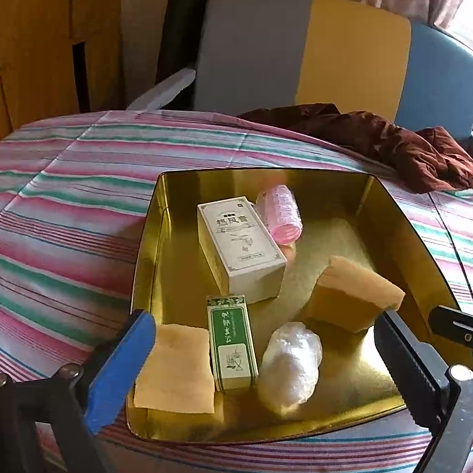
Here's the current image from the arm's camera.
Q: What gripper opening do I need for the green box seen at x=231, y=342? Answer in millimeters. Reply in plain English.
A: I'd estimate 31 mm.
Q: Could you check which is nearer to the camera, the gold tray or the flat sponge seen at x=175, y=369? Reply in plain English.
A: The flat sponge is closer to the camera.
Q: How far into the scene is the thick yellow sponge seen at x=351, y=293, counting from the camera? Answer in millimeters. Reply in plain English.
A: The thick yellow sponge seen at x=351, y=293 sits about 204 mm away.
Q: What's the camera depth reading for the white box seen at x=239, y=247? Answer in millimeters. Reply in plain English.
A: 235 mm.
